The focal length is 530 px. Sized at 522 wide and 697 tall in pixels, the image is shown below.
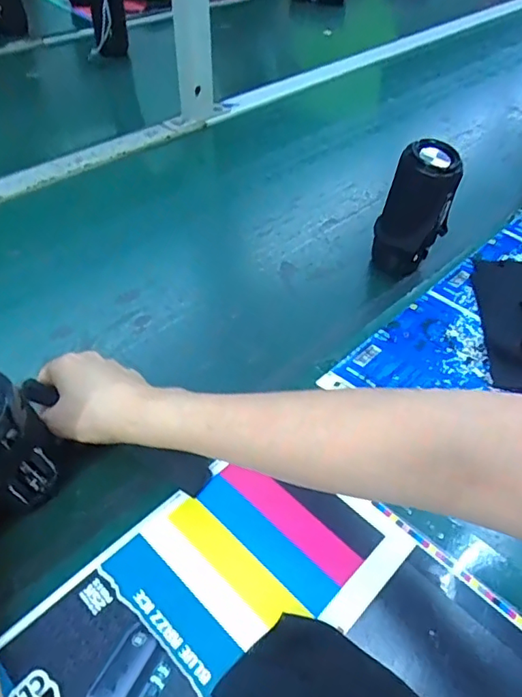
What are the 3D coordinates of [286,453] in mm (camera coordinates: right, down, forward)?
(16, 66, 331)

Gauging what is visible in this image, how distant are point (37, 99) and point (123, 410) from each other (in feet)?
3.838

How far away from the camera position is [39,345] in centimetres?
53.3

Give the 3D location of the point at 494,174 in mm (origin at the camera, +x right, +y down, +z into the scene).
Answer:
(364, -272, 824)

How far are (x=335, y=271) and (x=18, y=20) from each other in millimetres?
908

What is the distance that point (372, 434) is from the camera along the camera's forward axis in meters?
0.304

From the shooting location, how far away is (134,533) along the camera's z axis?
39.0 centimetres

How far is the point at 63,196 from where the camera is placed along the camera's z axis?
0.725 metres

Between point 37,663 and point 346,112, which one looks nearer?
point 37,663

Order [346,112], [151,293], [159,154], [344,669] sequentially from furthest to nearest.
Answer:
1. [346,112]
2. [159,154]
3. [151,293]
4. [344,669]

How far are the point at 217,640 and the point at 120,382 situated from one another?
187 millimetres

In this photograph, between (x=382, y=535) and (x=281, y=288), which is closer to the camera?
(x=382, y=535)

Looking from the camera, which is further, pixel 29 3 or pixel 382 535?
pixel 29 3

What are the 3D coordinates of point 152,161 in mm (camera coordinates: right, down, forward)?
(-159, -276, 777)

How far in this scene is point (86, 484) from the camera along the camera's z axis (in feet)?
1.446

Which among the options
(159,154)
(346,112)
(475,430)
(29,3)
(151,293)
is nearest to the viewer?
(475,430)

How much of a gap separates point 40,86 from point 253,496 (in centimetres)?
118.7

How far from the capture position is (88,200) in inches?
28.89

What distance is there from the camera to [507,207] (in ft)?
2.710

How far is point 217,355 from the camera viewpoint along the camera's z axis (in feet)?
1.787

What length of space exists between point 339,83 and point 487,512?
101.1cm

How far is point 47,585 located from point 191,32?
0.735 metres

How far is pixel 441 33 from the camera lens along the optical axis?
3.860ft
